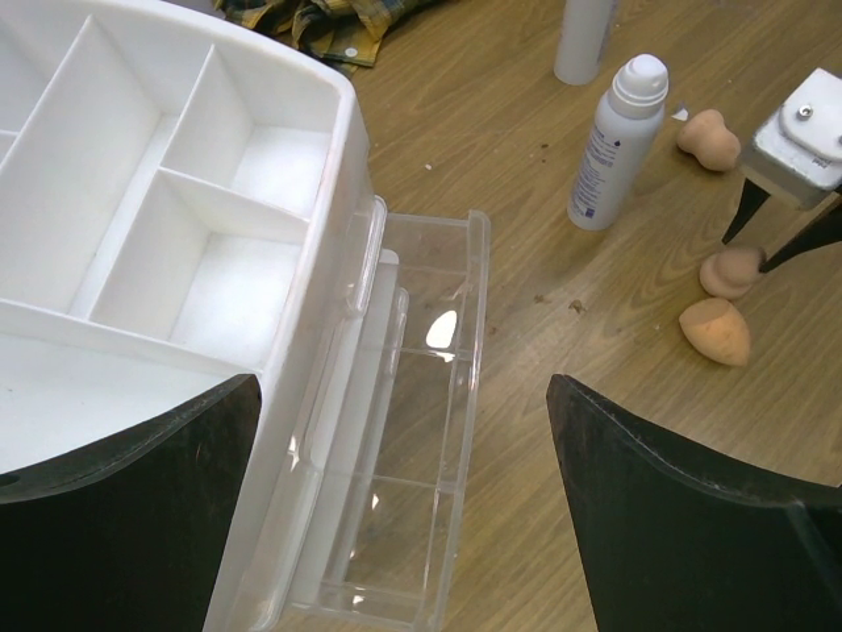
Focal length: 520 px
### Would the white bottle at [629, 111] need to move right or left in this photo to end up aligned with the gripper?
left

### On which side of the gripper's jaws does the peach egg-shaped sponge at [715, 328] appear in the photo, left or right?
right

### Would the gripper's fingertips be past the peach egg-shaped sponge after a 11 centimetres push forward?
no

